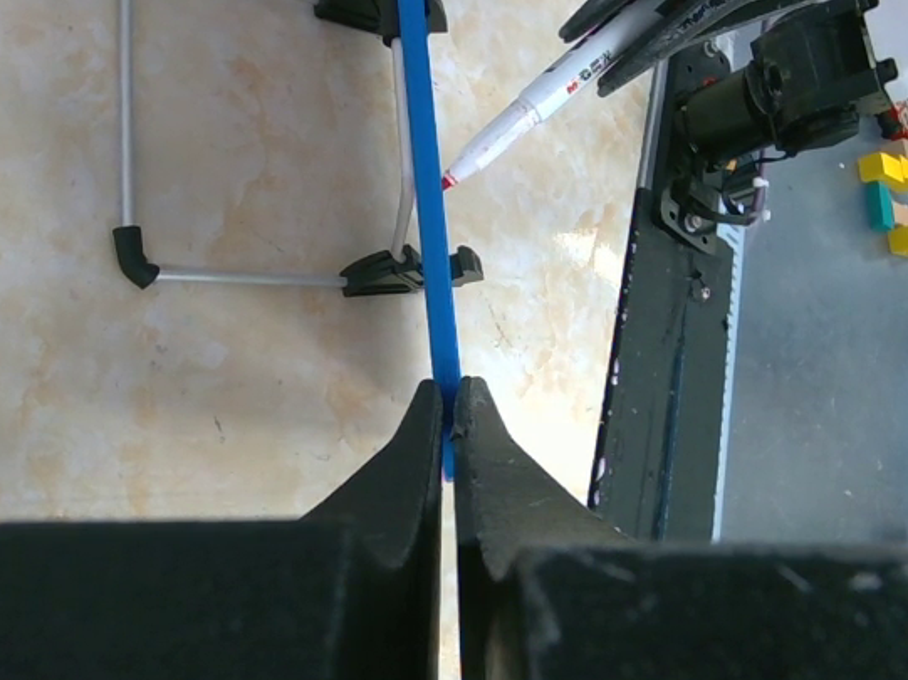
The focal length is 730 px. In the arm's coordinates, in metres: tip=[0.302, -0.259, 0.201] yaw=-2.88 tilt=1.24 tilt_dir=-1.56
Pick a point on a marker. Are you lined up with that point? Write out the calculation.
Marker: at (581, 66)
Going straight down, the gripper lands at: (186, 454)
Offset right in the picture ≈ 0.036 m
Offset up in the picture ≈ 0.089 m
Picture right, in the arm's axes = (cos(yaw), sin(yaw)) = (cos(-2.88), sin(-2.88)) = (-0.966, -0.259)
Picture up, in the arm's axes = (-sin(yaw), cos(yaw)) = (0.259, -0.966)
Move = offset right × picture right + offset up × picture up = 0.036 × (-0.966, -0.259) + 0.089 × (0.259, -0.966) = (-0.012, -0.095) m
Goal = tip + move = (0.302, -0.259) + (-0.012, -0.095) = (0.290, -0.354) m
Length of the move = √((-0.012)² + (-0.095)²) = 0.096 m
Lined up (within 0.02 m)? 0.096 ≥ 0.02, so no
